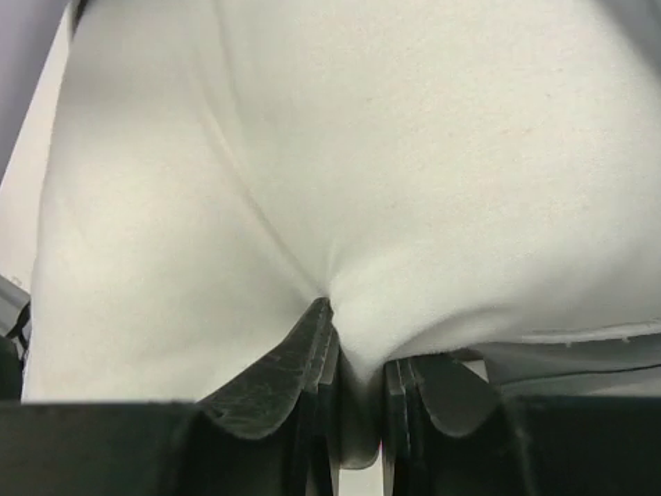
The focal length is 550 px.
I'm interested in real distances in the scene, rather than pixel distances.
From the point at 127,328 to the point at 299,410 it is 0.094 m.
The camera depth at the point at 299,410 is 0.074 m.
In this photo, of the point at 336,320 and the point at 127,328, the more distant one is the point at 127,328.
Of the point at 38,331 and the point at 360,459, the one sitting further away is the point at 38,331.
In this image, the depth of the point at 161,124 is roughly 0.157 m.
